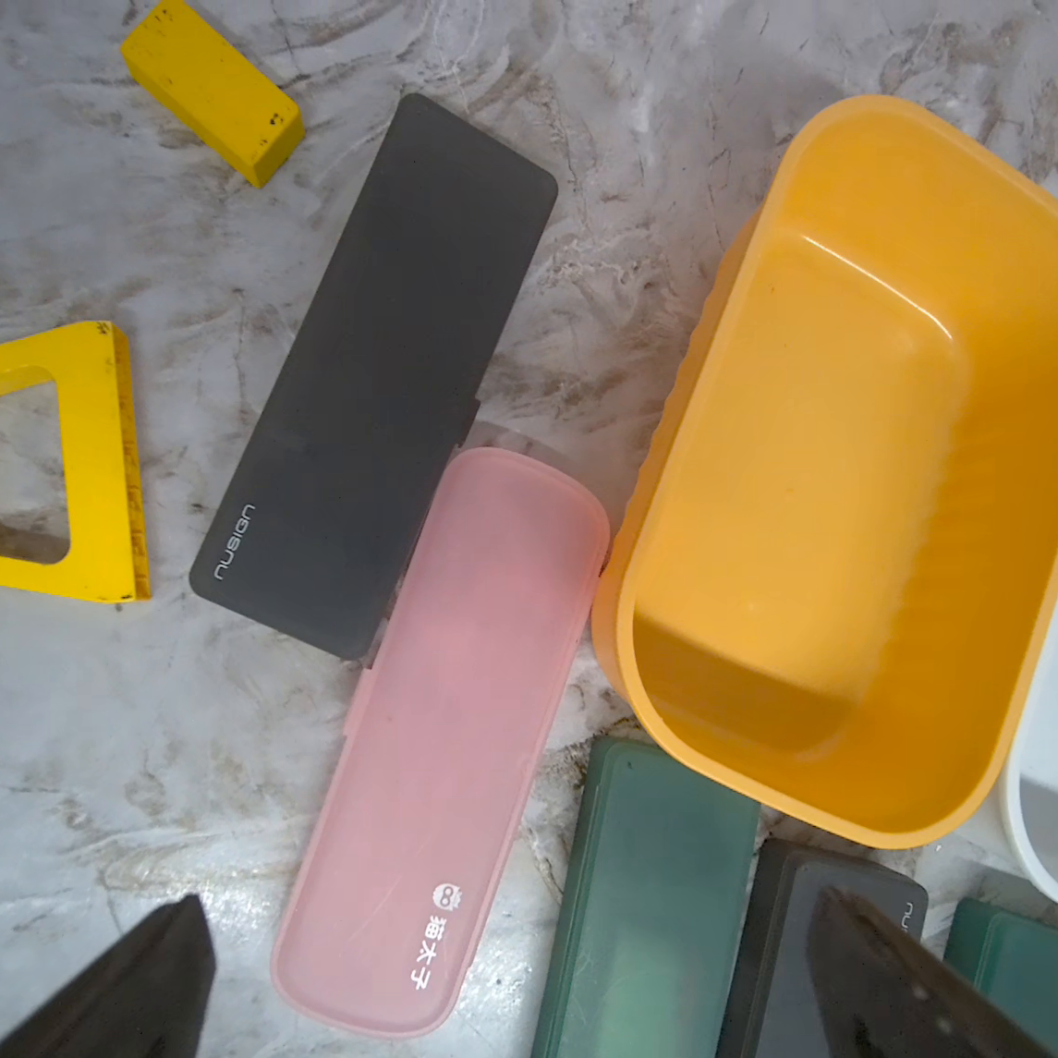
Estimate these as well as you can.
[request] If you guide a person facing the camera toward the yellow rectangular block near (184, 63) by clock directions, with 12 straight ahead, is it closer to 3 o'clock or 9 o'clock?
[reply] 3 o'clock
[request] With the least rotation, the arm should get the yellow rectangular block near (184, 63) off the edge of the image. Should the camera yaw left or right?
[reply] Right
